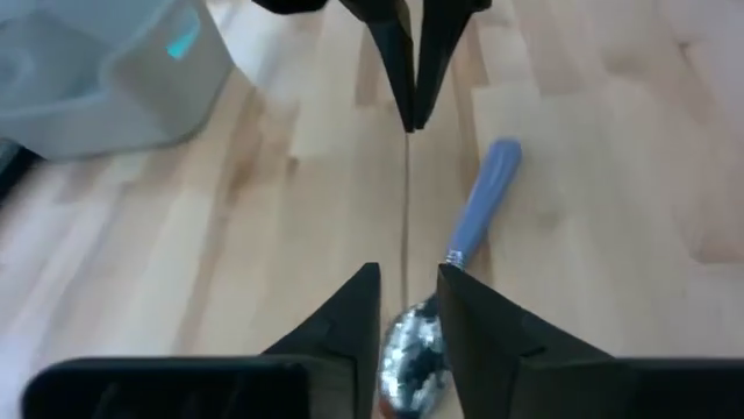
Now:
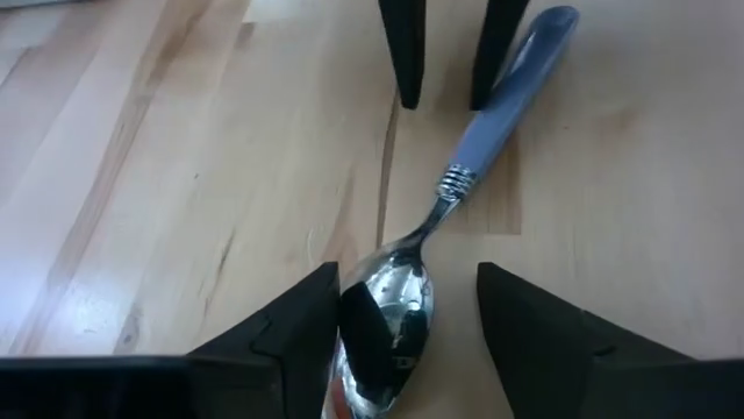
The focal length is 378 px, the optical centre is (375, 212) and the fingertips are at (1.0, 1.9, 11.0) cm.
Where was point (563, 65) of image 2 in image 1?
[514, 180]
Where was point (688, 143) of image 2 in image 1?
[596, 235]
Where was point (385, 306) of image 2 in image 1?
[407, 344]
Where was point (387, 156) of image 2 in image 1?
[404, 249]
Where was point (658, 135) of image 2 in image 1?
[579, 231]
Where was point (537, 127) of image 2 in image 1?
[500, 223]
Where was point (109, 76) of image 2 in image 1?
[194, 202]
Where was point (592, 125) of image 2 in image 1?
[536, 221]
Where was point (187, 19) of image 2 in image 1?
[248, 158]
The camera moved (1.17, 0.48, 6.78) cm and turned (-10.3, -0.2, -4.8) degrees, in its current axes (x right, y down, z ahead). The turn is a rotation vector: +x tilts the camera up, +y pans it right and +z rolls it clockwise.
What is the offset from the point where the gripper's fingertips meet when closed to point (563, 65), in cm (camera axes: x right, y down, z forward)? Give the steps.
In image 1: (514, 180)
Lens distortion: small
With the camera's turn undone = (514, 180) rotated by (10.3, 0.2, 4.8) degrees = (525, 122)
Shift in y = 122 - 65 = 57 px
Pixels from centre = 122 - 212 = -90 px
Depth = (focal length · move down - pixels from centre · move ahead) / shift = (378 · 0.48 - (-90) · 6.78) / 57 = (181.44 - (-610.2)) / 57 = 791.64 / 57 = 13.9 cm
Right of the camera = (x - centre x) · depth / focal length = (563 - 375) · 13.9 / 378 = 6.9 cm
Down from the camera = (y - centre y) · depth / focal length = (65 - 212) · 13.9 / 378 = -5.4 cm
From the fingertips = (right, down, depth) - fingertips = (6.9, -5.4, 13.9) - (1.0, 1.9, 11.0) = (5.9, -7.3, 2.9) cm
Would closing now pinch that exact spot? no
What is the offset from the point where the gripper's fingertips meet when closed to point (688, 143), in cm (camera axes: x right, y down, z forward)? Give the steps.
In image 1: (596, 235)
Lens distortion: small
With the camera's turn undone = (596, 235) rotated by (10.3, 0.2, 4.8) degrees = (598, 185)
Shift in x = 598 - 688 = -90 px
Pixels from centre = 598 - 375 = 223 px
Depth = (focal length · move right - pixels from centre · move ahead) / shift = (378 · 1.17 - 223 · 6.78) / (-90) = (442.26 - 1511.94) / (-90) = -1069.68 / (-90) = 11.9 cm
Right of the camera = (x - centre x) · depth / focal length = (688 - 375) · 11.9 / 378 = 9.9 cm
Down from the camera = (y - centre y) · depth / focal length = (143 - 212) · 11.9 / 378 = -2.2 cm
From the fingertips = (right, down, depth) - fingertips = (9.9, -2.2, 11.9) - (1.0, 1.9, 11.0) = (8.9, -4.1, 0.9) cm
Would closing now pinch that exact spot? no
